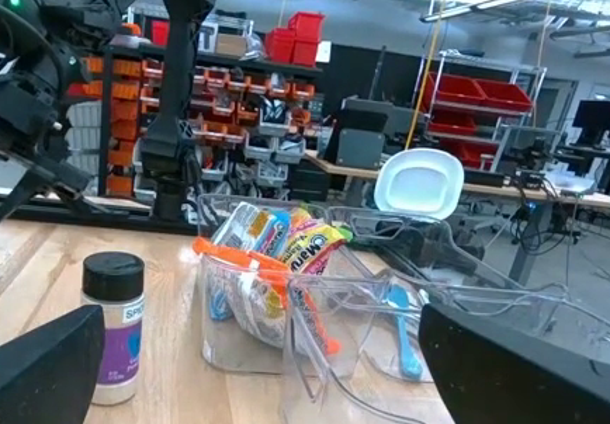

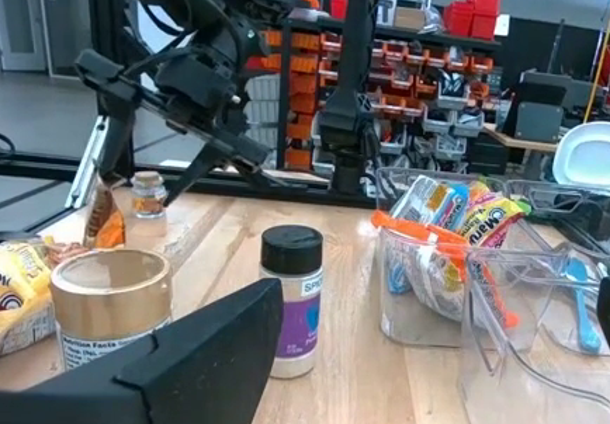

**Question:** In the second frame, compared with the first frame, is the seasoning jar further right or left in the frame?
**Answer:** Right.

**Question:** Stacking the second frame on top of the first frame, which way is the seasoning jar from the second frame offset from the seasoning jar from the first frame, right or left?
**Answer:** Right.

